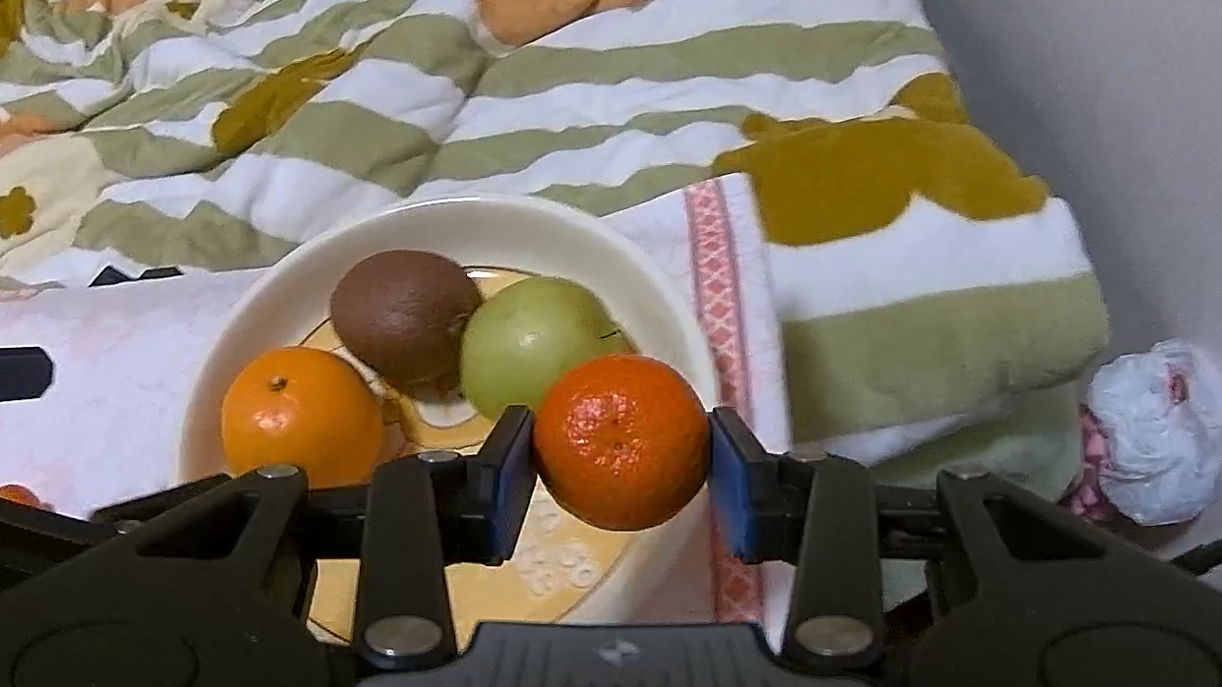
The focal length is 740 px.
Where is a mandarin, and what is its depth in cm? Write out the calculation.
Pixel: (618, 428)
Endpoints: (622, 354), (622, 530)
Apparent size = 530 - 354 = 176 px
Actual size ≈ 3.2 cm
Distance from the camera = focal length * actual size / apparent size = 740 * 3.2 / 176 = 13.5 cm
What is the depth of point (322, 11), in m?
0.839
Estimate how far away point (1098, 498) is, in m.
0.518
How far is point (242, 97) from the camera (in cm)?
72.5
